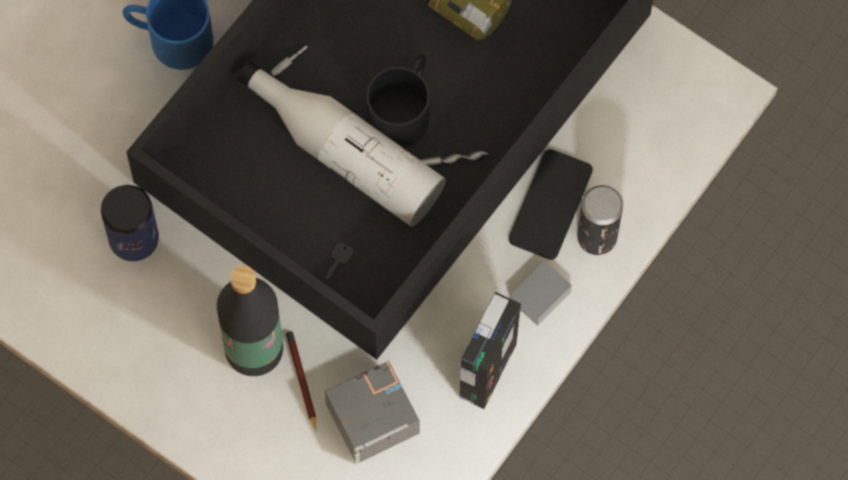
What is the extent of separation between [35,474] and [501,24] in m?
1.037

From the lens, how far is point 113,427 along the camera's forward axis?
194.90 inches

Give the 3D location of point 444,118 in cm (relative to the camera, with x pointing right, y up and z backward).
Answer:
(2.7, 16.0, -441.2)

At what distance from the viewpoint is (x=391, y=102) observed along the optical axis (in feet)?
14.483

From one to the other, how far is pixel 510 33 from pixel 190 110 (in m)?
0.441

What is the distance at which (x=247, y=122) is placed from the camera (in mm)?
4409

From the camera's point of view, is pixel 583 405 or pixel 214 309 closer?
pixel 214 309

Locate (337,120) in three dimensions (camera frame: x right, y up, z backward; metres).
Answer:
(-0.112, 0.154, -4.331)

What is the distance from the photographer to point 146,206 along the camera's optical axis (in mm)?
4247

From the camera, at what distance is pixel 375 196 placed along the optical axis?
4328 millimetres

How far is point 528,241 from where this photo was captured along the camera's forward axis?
4354 millimetres

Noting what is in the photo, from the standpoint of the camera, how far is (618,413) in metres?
4.960

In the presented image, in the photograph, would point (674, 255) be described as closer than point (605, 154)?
No

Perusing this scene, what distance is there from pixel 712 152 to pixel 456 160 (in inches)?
13.24

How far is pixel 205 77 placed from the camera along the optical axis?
14.182 feet

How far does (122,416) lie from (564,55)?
0.755m

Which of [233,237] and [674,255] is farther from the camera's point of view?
[674,255]
